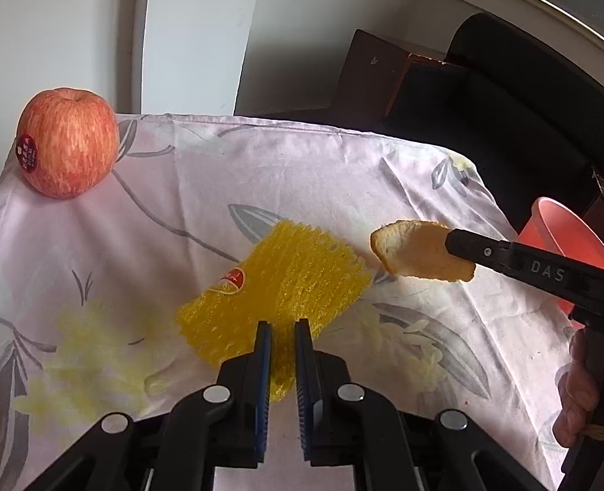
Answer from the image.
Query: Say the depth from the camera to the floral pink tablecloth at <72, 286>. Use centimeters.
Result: 16 cm
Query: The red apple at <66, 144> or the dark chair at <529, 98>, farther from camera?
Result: the dark chair
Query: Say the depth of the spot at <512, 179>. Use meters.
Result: 0.82 m
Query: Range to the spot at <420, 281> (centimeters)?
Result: 24 cm
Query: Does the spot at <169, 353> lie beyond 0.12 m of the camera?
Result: yes
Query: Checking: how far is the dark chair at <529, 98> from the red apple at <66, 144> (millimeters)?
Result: 1271 mm
